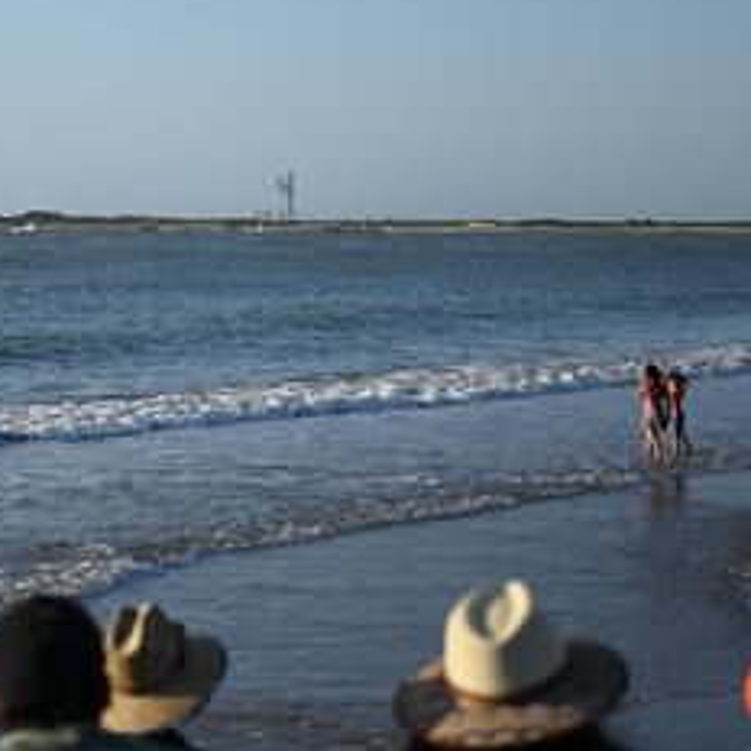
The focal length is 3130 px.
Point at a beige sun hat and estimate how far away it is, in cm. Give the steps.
Location: (509, 678)
Endpoints: (399, 691), (626, 661)
Size in pixels = sqrt((626 - 399)**2 + (691 - 661)**2) = 229 px
Real size ~ 34.7 cm
Depth = focal length * real size / size in pixels = 3130 * 34.7 / 229 = 474.3 cm
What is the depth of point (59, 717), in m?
4.747
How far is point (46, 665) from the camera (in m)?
4.764
